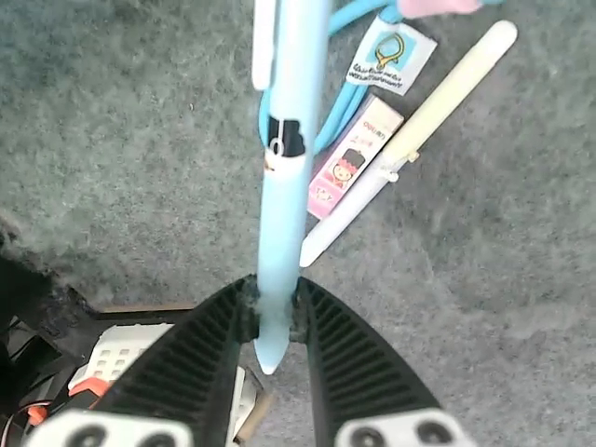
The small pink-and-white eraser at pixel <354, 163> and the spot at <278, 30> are 104 millimetres apart.
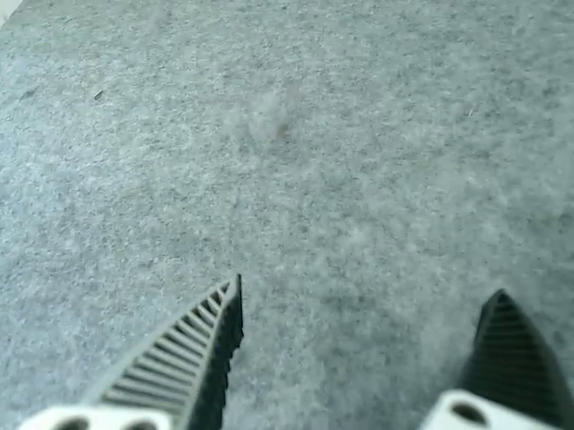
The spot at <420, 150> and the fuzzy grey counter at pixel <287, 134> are 76 millimetres apart.
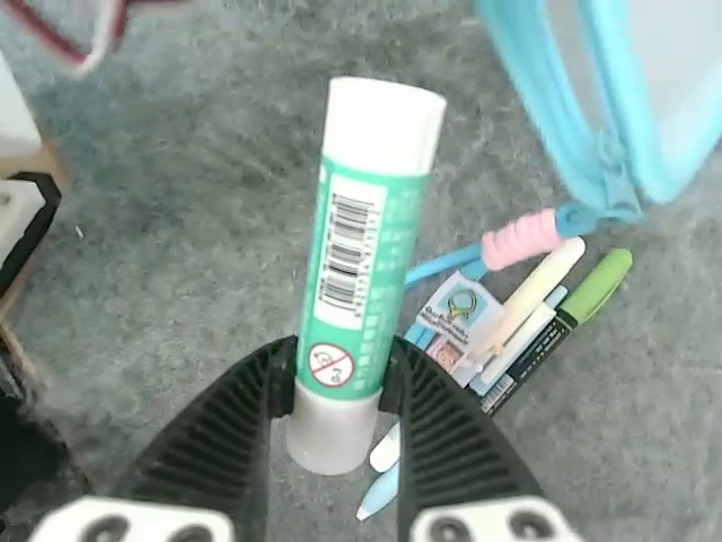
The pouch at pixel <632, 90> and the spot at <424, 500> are 113 millimetres apart.
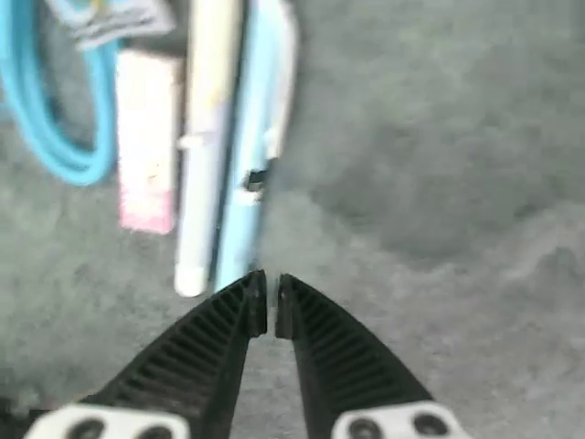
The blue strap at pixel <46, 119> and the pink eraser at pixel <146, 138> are 40 millimetres apart.
